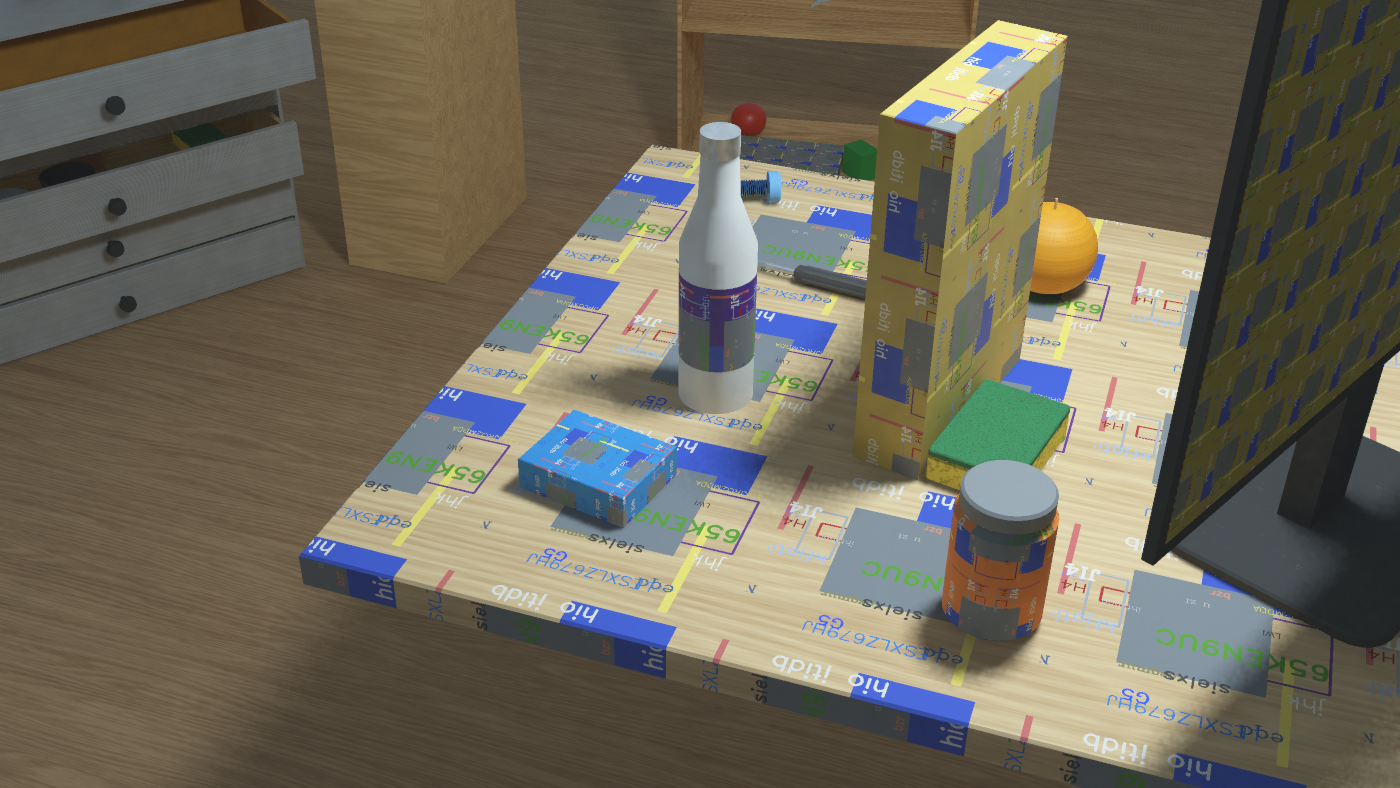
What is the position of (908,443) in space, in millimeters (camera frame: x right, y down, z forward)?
(155, 37, 1193)

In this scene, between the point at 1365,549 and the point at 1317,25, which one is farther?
the point at 1365,549

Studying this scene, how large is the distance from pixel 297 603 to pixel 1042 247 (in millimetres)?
1188

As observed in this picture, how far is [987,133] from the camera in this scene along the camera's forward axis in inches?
43.13

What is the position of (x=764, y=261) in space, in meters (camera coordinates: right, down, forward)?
(0.058, -0.119, 1.450)

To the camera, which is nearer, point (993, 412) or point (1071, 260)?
point (993, 412)

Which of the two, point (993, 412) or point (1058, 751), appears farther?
point (993, 412)

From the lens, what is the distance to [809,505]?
1182 mm

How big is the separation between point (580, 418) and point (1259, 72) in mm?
616

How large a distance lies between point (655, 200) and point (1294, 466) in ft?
2.22

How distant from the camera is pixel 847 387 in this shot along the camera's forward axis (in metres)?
1.31

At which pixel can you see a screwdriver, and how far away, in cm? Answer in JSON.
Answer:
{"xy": [822, 279], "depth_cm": 142.2}

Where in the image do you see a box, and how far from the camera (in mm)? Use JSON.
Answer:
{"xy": [953, 238], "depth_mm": 1103}

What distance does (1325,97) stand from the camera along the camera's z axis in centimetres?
80.5

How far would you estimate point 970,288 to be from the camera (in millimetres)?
1169

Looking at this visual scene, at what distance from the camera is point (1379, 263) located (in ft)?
3.21

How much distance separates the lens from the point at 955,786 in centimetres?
188.5

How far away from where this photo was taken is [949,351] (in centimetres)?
117.3

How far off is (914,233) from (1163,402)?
320 mm
